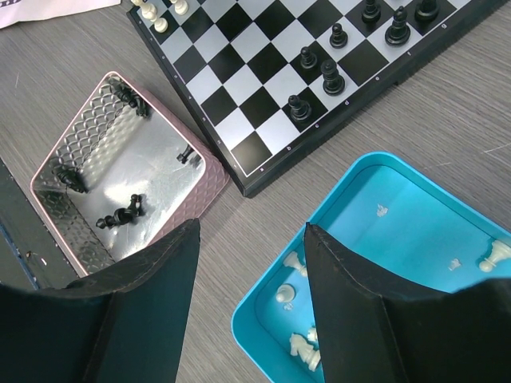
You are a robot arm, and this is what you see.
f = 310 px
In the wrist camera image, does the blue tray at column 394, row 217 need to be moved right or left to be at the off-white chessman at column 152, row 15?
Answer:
left
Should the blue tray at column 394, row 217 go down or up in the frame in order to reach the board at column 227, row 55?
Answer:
up
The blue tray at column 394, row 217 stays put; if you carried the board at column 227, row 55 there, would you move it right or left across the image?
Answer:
right
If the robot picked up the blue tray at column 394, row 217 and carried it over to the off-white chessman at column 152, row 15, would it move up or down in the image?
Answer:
up
